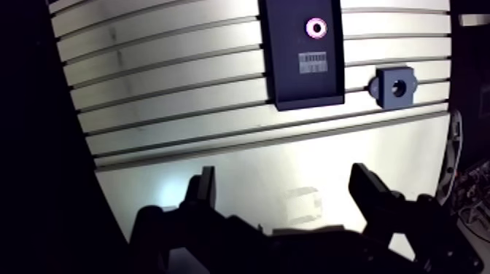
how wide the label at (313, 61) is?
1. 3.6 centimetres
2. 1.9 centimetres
1
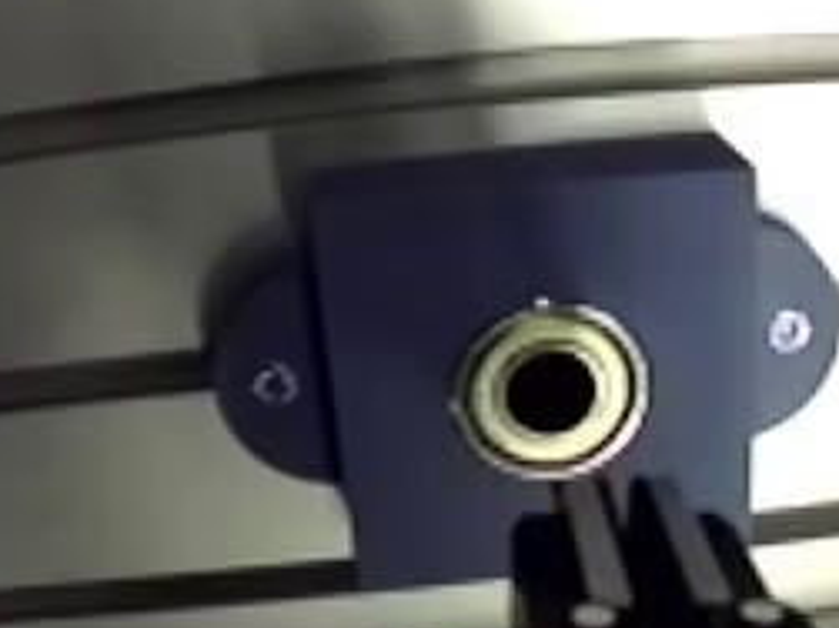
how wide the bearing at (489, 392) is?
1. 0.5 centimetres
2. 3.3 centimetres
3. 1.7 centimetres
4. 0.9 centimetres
2
